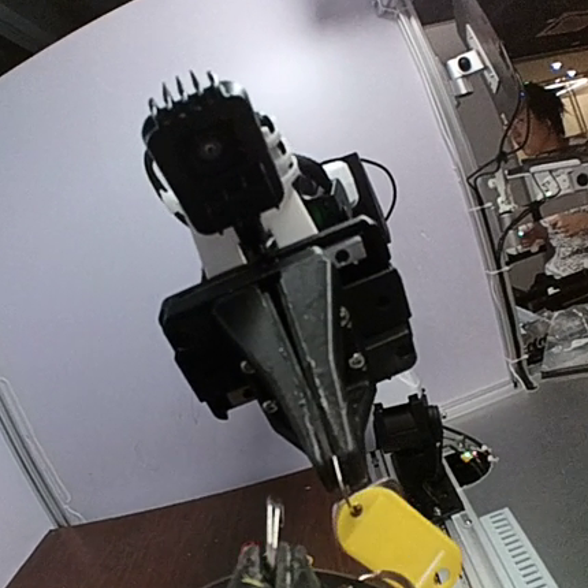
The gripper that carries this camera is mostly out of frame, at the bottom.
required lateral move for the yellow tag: right
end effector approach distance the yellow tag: 1.8 cm
